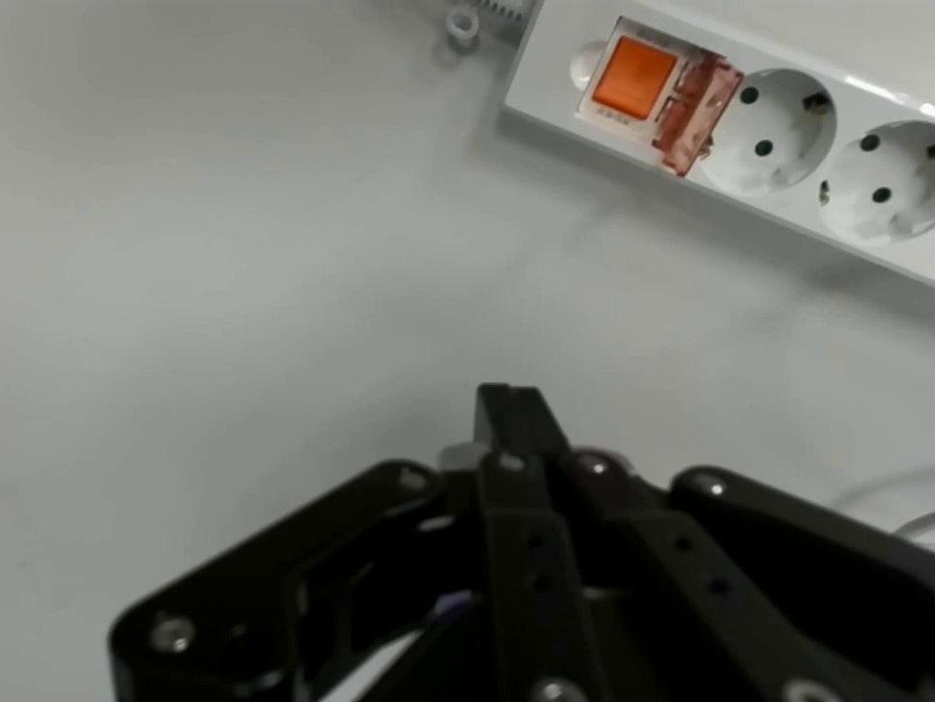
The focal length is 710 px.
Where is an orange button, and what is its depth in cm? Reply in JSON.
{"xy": [641, 64], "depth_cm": 23.8}
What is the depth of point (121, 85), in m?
0.335
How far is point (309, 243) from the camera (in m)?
0.346
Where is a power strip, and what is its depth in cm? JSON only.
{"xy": [828, 152], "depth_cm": 23.1}
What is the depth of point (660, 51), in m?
0.237
